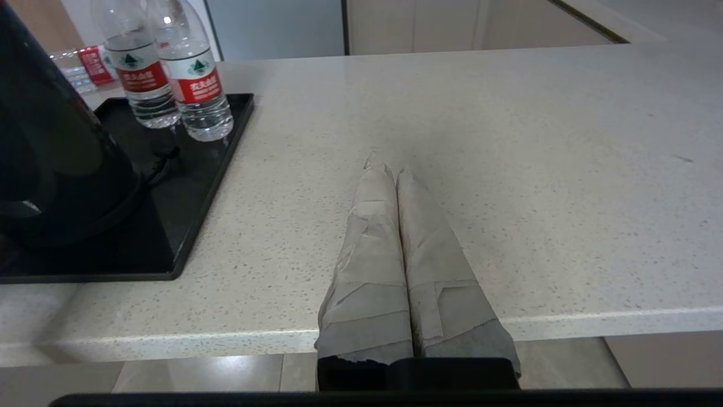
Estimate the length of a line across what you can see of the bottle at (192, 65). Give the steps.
Physical span: about 6.2 cm
Edges: (166, 75), (213, 59)
Span in the image = sqrt((213 - 166)^2 + (75 - 59)^2) = 50 px
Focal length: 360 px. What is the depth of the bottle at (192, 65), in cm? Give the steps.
Depth = focal length * physical span / span in the image = 360 * 6.2 / 50 = 44.6 cm
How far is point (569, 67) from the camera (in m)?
0.602
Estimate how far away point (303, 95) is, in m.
0.573
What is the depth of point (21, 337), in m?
0.306
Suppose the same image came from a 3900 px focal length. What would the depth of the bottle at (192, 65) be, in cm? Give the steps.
Depth = focal length * physical span / span in the image = 3900 * 6.2 / 50 = 483.6 cm
